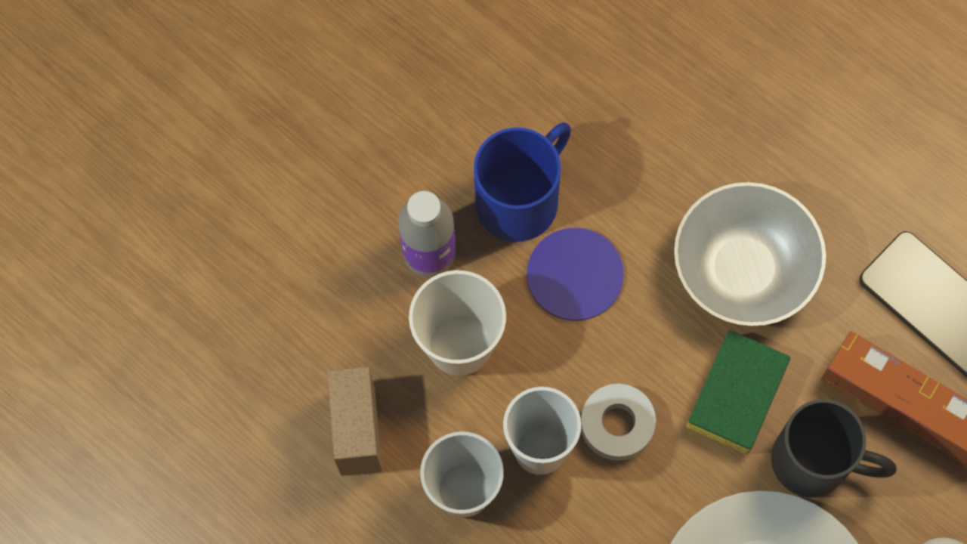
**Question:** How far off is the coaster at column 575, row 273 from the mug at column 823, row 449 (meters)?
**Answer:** Around 0.29 m

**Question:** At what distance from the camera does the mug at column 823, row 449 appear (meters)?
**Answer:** Around 1.72 m

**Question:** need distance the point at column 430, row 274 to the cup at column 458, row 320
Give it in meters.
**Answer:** Around 0.05 m

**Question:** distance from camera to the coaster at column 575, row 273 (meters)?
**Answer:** Around 1.78 m

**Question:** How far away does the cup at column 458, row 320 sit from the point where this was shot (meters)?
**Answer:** Around 1.76 m

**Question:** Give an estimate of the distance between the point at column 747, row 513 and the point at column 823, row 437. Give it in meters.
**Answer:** Around 0.11 m

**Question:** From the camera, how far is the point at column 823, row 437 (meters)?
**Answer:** Around 1.72 m

